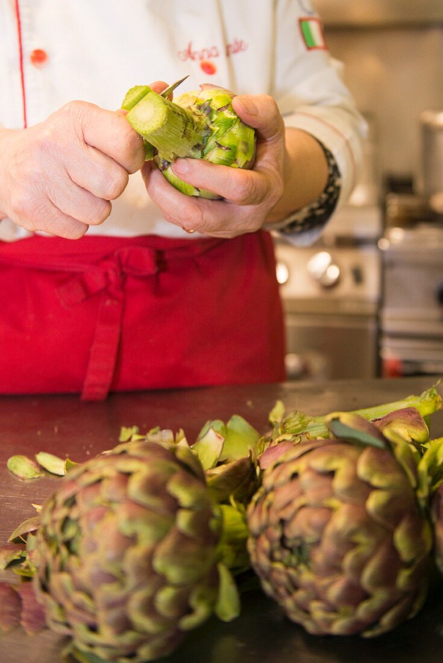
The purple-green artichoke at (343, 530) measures 10 centimetres across.
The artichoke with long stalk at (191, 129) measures 8 centimetres across.
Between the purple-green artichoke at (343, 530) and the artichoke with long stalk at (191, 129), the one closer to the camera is the purple-green artichoke.
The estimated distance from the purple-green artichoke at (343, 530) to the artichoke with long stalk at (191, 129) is 33 centimetres.
